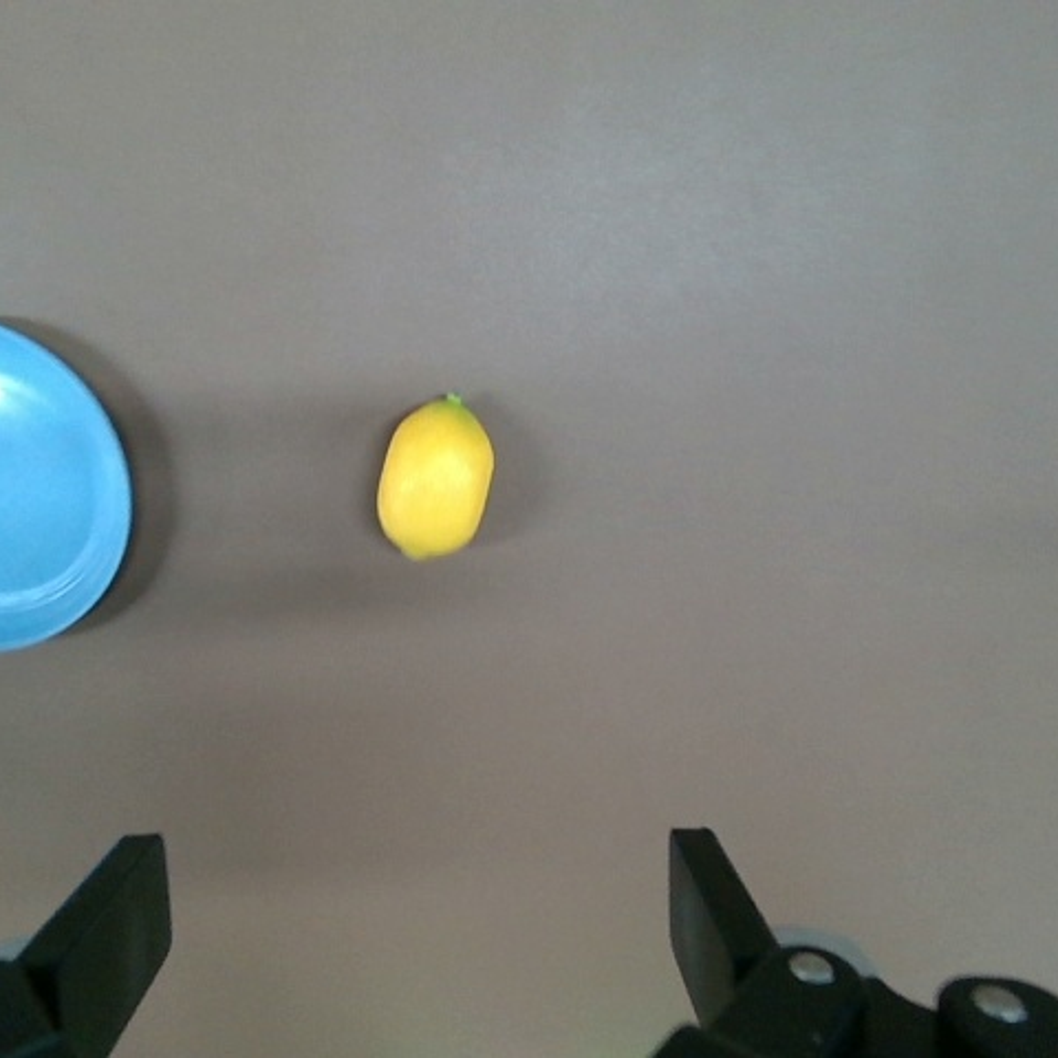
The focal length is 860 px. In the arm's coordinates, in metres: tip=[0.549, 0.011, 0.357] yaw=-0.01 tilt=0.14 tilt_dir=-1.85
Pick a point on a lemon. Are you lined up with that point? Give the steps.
Lemon: pixel (435, 483)
Spot straight below the gripper: (471, 505)
Gap right in the image ≈ -0.018 m
Gap up in the image ≈ 0.013 m
Image right, in the arm's axes = (cos(yaw), sin(yaw)) = (cos(-0.01), sin(-0.01)) = (1.000, -0.010)
Image up, in the arm's axes = (-sin(yaw), cos(yaw)) = (0.010, 1.000)
Move = gap right · image right + gap up · image up = -0.018 · (1.000, -0.010) + 0.013 · (0.010, 1.000) = (-0.018, 0.013) m
New position = tip + move = (0.549, 0.011) + (-0.018, 0.013) = (0.531, 0.024) m
Length of the move = √((-0.018)² + 0.013²) = 0.022 m
Lined up (within 0.02 m)? 0.022 ≥ 0.02, so no
